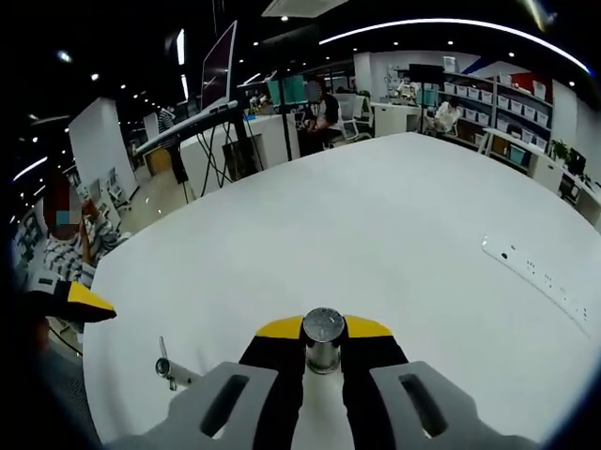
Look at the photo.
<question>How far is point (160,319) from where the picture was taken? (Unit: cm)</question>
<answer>Estimated at 15.5 centimeters.</answer>
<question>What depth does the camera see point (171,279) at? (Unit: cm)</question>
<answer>That's 20.2 centimeters.</answer>
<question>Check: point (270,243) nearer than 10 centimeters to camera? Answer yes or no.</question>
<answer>No</answer>
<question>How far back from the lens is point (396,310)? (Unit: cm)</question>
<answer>Depth: 15.4 centimeters.</answer>
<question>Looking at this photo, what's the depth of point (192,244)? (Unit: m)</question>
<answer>Close to 0.257 meters.</answer>
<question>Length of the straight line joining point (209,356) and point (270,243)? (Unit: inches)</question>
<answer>I'd say 6.0 inches.</answer>
